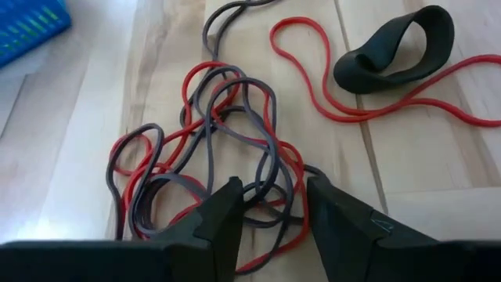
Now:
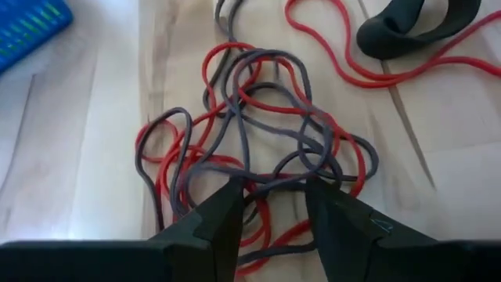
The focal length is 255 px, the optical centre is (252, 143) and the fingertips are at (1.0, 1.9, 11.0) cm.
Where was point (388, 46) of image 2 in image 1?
[362, 82]
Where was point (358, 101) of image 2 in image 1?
[329, 133]
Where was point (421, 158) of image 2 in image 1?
[382, 198]
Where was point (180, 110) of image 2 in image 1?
[154, 126]
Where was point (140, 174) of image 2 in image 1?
[108, 185]
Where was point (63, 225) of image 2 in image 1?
[32, 225]
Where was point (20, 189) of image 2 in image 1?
out of view
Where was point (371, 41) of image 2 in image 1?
[346, 76]
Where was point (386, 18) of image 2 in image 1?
[362, 55]
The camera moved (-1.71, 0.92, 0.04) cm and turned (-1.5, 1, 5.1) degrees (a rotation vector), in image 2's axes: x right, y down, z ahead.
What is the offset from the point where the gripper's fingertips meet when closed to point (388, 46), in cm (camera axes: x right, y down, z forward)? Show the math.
Same point in image 1: (362, 82)
Lens distortion: small
With the camera's turn undone = (362, 82) rotated by (1.5, -1, -5.1) degrees = (351, 66)
Parallax in x = 351 − 388 = -37 px
Pixels from centre = 351 − 252 = 99 px
Depth = (focal length × move right − pixels from centre × move ahead) ÷ parallax = (255 × (-1.71) − 99 × 0.04) ÷ (-37) = (-436.05 − 3.96) ÷ (-37) = -440.01 ÷ (-37) = 11.9 cm
Right of the camera = (x − centre x) × depth ÷ focal length = (388 − 252) × 11.9 ÷ 255 = 6.3 cm
Down from the camera = (y − centre y) × depth ÷ focal length = (46 − 143) × 11.9 ÷ 255 = -4.5 cm
Offset = (right, down, depth) − fingertips = (6.3, -4.5, 11.9) − (1.0, 1.9, 11.0) = (5.3, -6.4, 0.9) cm
Would the fingertips close on that exact spot? no
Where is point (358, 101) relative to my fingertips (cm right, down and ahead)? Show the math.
Same point in image 1: (329, 133)
Lens distortion: small
With the camera's turn undone = (329, 133) rotated by (1.5, -1, -5.1) degrees = (323, 120)
Parallax in x = 323 − 358 = -35 px
Pixels from centre = 323 − 252 = 71 px
Depth = (focal length × move right − pixels from centre × move ahead) ÷ parallax = (255 × (-1.71) − 71 × 0.04) ÷ (-35) = (-436.05 − 2.84) ÷ (-35) = -438.89 ÷ (-35) = 12.5 cm
Right of the camera = (x − centre x) × depth ÷ focal length = (358 − 252) × 12.5 ÷ 255 = 5.2 cm
Down from the camera = (y − centre y) × depth ÷ focal length = (101 − 143) × 12.5 ÷ 255 = -2.1 cm
Offset = (right, down, depth) − fingertips = (5.2, -2.1, 12.5) − (1.0, 1.9, 11.0) = (4.2, -4.0, 1.5) cm
Would the fingertips close on that exact spot? no
